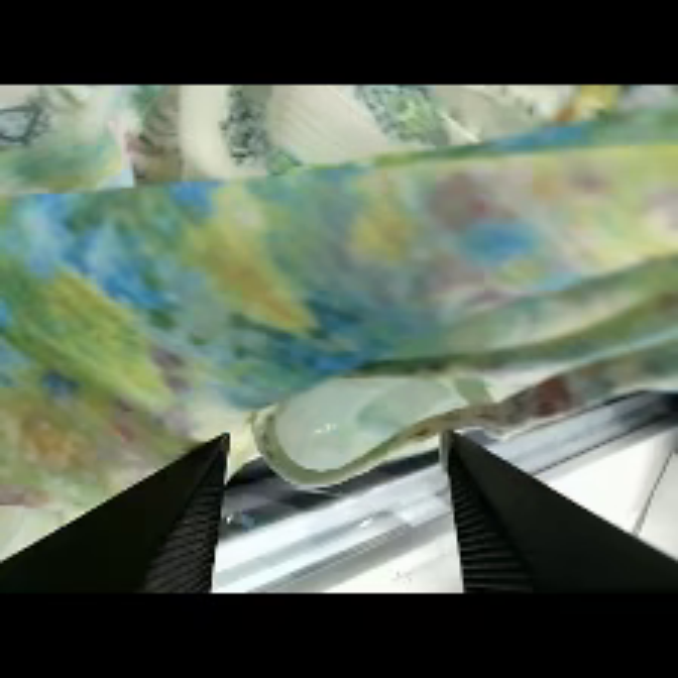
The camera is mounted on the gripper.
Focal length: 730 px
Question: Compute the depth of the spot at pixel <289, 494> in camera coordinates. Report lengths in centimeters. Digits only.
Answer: 30.8

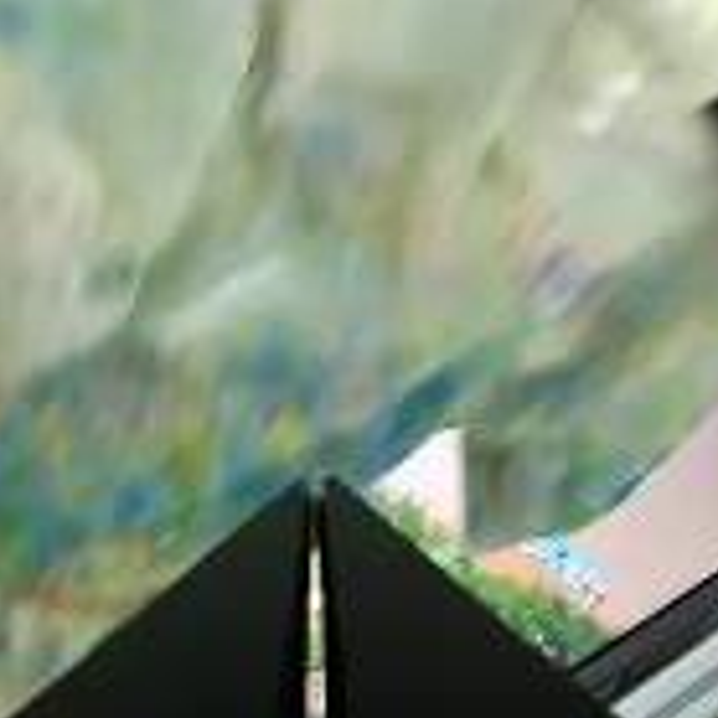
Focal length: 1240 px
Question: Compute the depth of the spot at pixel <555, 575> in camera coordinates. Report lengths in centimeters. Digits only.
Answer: 70.3

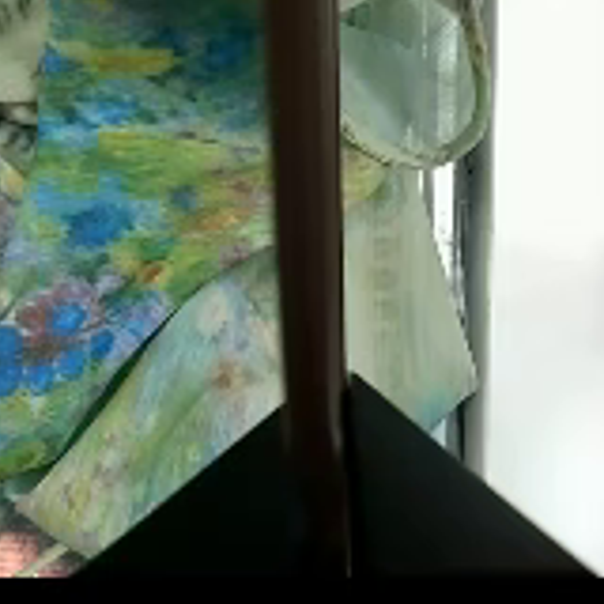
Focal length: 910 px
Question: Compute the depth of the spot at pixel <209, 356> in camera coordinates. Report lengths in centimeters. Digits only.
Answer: 25.2

